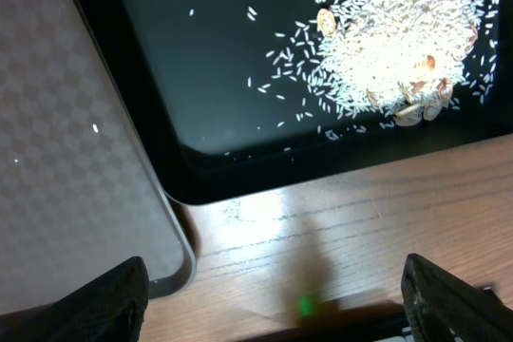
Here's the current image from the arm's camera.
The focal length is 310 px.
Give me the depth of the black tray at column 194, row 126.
approximately 24.7cm
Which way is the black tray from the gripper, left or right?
left
